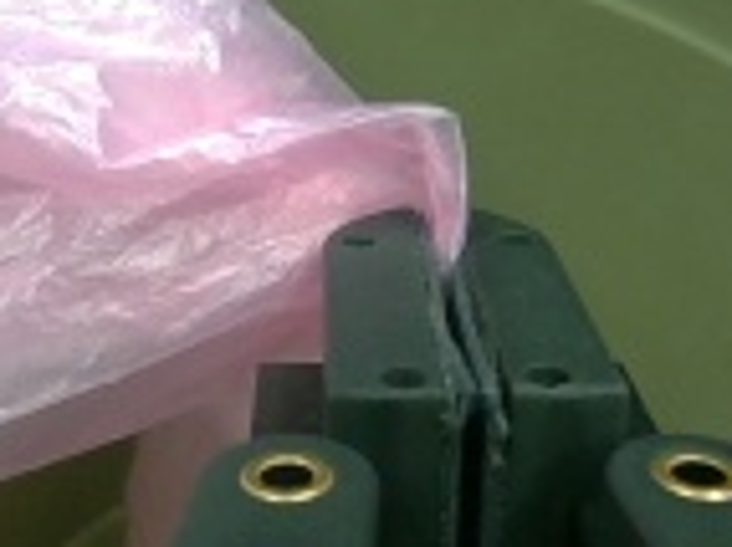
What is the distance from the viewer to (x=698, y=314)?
0.234 m

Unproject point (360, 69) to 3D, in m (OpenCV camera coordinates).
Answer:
(-0.001, -0.044, 0.242)

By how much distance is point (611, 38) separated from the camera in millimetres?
226

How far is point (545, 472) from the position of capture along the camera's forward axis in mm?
86

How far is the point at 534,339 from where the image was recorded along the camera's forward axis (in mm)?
92

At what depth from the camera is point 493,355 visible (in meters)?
0.092

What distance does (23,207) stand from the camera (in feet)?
0.403

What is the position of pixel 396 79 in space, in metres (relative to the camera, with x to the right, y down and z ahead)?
(0.006, -0.042, 0.243)

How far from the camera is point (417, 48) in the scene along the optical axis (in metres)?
0.240

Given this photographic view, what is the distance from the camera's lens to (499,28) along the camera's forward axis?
0.235 metres

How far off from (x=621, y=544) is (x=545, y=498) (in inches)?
0.52

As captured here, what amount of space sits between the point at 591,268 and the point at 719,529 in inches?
7.11

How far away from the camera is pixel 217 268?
125 mm

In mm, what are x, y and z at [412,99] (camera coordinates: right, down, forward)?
(10, -38, 245)

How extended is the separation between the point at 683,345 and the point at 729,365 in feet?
0.038
